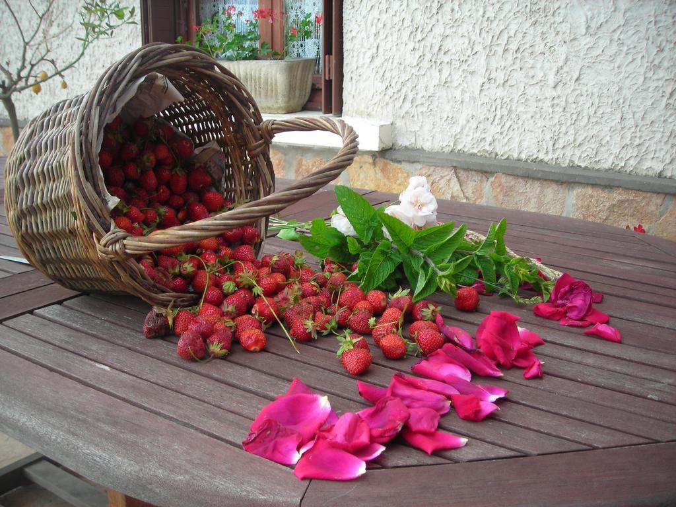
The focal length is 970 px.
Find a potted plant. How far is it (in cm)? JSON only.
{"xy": [260, 58], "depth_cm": 410.2}
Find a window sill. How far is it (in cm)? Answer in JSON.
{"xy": [361, 125], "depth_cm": 352.4}
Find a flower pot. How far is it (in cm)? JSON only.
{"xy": [275, 82], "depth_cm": 383.3}
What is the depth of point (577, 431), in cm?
164.5
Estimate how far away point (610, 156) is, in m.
3.109
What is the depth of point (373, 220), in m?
2.031
